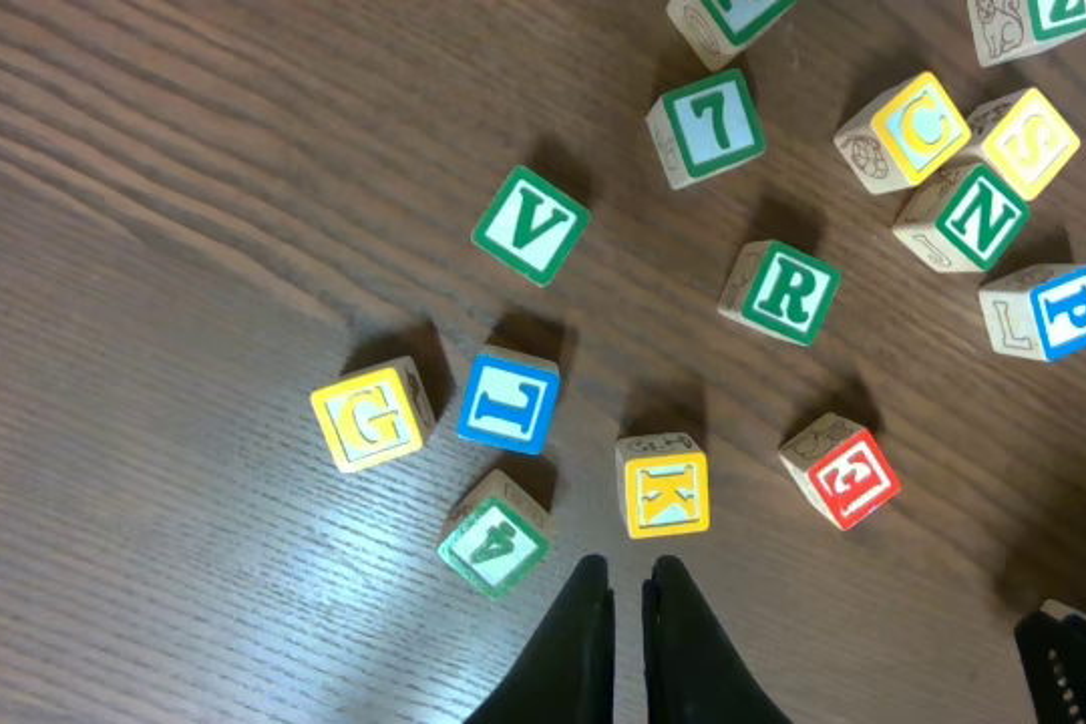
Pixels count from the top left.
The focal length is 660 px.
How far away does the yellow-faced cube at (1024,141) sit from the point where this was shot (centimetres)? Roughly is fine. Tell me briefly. Looks like 24 cm.
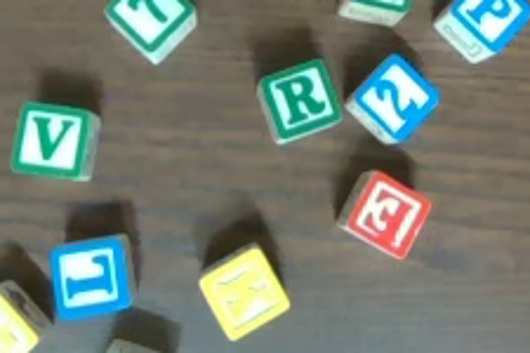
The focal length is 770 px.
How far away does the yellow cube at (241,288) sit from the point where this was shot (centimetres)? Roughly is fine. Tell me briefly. Looks like 33 cm.
